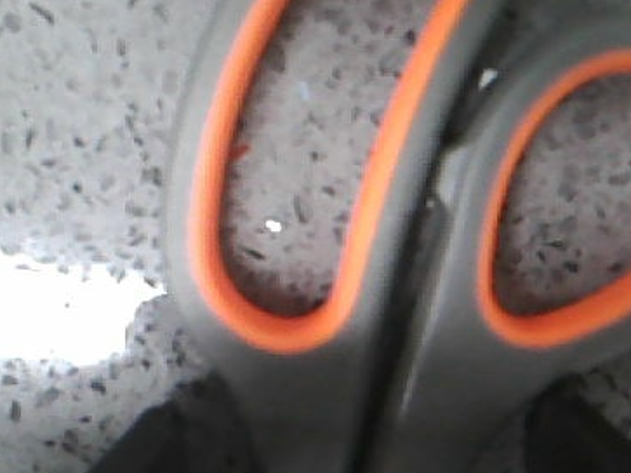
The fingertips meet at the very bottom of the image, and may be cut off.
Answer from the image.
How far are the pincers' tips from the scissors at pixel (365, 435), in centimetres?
0.4 cm

